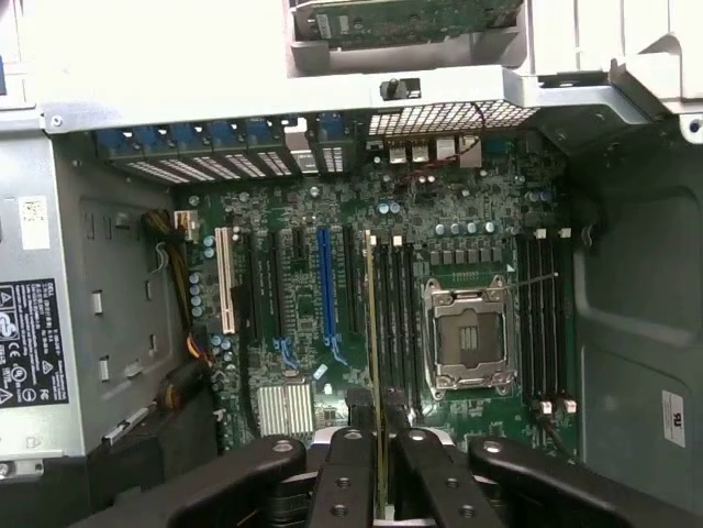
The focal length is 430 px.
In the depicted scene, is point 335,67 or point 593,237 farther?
point 335,67

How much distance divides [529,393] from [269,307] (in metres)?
0.229

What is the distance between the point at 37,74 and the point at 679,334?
0.507m

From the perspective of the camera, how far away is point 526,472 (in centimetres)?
9.1

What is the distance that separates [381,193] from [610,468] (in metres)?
0.279

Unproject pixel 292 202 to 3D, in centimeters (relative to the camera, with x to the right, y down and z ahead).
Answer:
(-4.7, -5.4, 35.5)

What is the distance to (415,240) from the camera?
14.06 inches

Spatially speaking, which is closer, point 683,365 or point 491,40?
point 683,365

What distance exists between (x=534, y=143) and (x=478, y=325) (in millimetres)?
150

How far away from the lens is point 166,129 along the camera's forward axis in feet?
0.787

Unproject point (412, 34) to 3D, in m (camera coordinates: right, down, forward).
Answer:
(0.048, -0.182, 0.333)

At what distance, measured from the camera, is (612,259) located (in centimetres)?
31.5

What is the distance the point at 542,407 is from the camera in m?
0.347

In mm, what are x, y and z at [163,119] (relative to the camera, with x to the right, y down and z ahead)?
(-89, -71, 204)

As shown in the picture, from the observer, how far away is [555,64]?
365mm

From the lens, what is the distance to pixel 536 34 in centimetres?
36.5

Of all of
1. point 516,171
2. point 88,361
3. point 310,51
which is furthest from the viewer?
point 516,171

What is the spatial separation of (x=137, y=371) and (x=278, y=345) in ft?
0.345

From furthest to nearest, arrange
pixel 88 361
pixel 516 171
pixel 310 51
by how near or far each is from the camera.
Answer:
pixel 516 171
pixel 310 51
pixel 88 361

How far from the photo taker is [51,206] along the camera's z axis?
0.211m

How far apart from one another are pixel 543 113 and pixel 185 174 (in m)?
0.251

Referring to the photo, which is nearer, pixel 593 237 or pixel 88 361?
pixel 88 361

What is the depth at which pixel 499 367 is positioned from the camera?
1.171 feet
